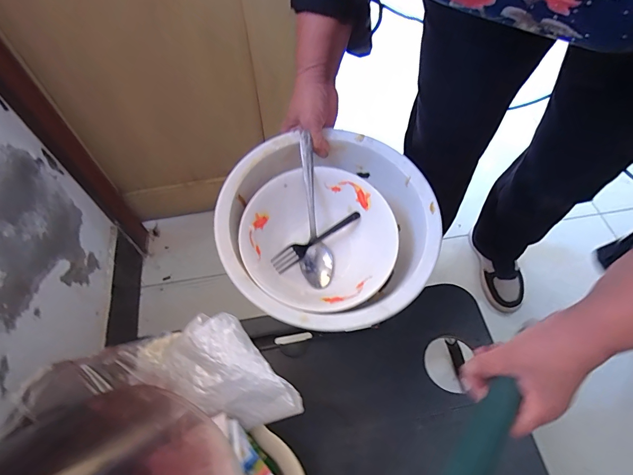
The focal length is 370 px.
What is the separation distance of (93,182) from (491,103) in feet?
2.503

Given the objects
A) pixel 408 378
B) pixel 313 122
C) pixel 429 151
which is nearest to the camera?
pixel 313 122

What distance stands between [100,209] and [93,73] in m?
0.259

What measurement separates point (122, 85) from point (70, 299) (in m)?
0.402

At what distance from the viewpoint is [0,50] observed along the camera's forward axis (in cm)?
57.1

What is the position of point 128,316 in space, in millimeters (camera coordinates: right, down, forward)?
(-399, 168, 785)

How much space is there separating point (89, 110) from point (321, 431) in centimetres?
70.8

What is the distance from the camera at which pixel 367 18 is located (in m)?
0.430

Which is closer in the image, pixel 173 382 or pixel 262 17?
pixel 173 382

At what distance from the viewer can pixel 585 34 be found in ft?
0.805

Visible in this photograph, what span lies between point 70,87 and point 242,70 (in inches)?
12.56

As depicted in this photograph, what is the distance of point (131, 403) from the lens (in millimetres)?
334

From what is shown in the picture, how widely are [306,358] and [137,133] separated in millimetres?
579

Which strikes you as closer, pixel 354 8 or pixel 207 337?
pixel 207 337

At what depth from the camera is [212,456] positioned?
0.332 metres

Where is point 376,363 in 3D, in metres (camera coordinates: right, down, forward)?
(0.086, 0.183, 0.537)

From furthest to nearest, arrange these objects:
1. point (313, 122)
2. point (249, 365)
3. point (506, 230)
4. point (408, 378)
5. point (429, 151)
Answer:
1. point (506, 230)
2. point (429, 151)
3. point (408, 378)
4. point (313, 122)
5. point (249, 365)

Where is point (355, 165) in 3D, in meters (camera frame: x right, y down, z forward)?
(0.048, -0.087, 0.448)

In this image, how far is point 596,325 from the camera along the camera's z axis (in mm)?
265

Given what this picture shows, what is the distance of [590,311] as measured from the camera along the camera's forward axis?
10.77 inches

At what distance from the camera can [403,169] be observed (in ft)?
1.338

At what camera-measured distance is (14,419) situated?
0.330 meters

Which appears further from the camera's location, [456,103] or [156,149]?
[156,149]
